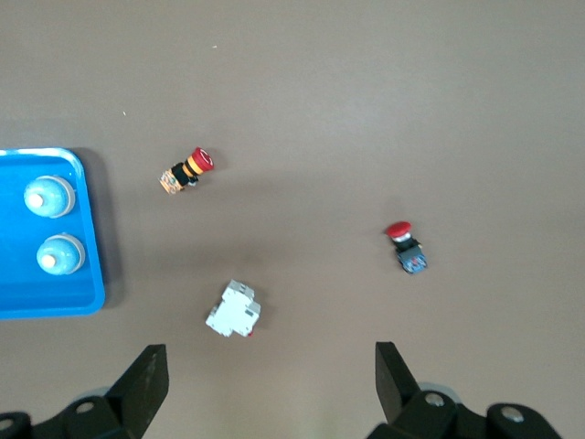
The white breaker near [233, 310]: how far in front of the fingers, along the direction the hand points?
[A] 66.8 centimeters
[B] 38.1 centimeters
[B] 38.1 centimeters
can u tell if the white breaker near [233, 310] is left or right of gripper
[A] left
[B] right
[A] left
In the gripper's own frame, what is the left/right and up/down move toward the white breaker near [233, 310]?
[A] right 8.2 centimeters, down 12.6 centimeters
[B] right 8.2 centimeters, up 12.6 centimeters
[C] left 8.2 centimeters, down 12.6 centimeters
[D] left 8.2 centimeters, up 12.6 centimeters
[C] left 8.2 centimeters, down 12.6 centimeters
